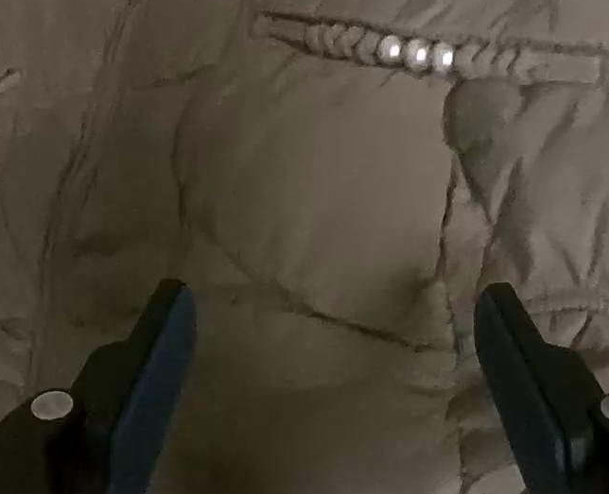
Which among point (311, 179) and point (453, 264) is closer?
point (453, 264)

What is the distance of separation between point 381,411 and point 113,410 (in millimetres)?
80

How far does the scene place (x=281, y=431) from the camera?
0.481 ft

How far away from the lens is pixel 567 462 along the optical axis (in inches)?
2.79

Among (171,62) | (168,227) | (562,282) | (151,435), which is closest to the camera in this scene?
(151,435)

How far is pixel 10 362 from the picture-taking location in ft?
0.620

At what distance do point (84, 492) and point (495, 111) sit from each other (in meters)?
0.148

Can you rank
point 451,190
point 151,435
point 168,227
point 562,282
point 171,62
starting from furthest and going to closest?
point 171,62, point 168,227, point 451,190, point 562,282, point 151,435

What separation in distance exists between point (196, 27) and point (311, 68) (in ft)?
0.216

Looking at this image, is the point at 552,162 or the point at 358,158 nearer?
the point at 552,162

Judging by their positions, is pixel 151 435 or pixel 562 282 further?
pixel 562 282

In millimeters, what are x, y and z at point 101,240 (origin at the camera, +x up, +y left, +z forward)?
(1, 70, 194)

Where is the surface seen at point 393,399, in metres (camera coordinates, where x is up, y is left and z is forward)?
(-0.039, -0.022, 0.144)

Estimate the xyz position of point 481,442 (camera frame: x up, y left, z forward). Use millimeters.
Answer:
(-50, -43, 135)

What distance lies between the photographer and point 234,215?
176 mm

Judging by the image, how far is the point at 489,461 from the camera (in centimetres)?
13.2

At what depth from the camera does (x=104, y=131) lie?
0.715 ft

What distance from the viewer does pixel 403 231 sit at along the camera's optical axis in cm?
15.8

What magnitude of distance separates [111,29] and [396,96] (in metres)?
0.150

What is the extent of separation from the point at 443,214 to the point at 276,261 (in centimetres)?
4.8

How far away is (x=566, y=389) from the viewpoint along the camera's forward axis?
81mm

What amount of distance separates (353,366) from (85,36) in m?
0.205

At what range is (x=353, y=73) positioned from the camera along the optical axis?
187mm
